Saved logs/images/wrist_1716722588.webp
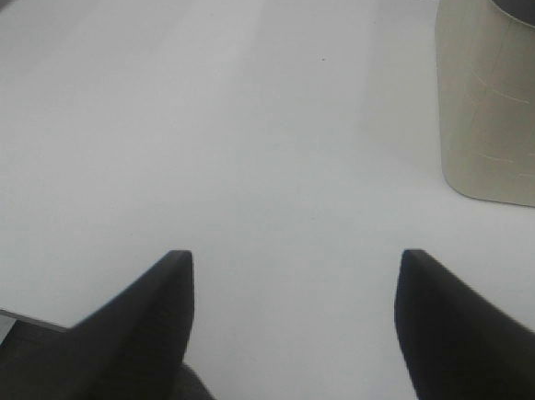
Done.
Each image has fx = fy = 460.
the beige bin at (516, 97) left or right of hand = right
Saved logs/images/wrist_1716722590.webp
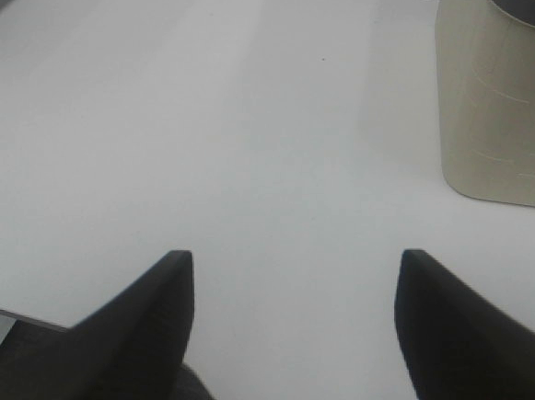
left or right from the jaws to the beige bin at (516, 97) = right
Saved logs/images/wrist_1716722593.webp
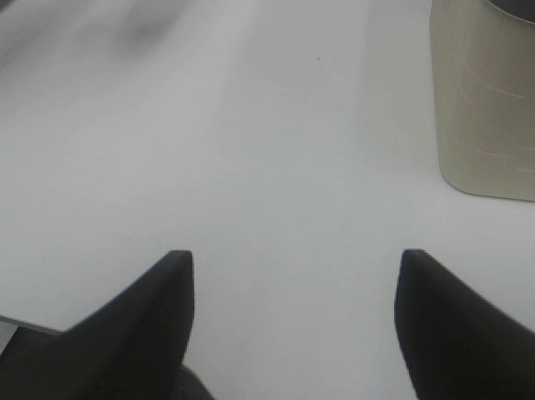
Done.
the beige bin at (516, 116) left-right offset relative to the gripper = right by 17.3 cm
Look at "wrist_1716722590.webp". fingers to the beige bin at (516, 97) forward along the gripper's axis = 22.7 cm
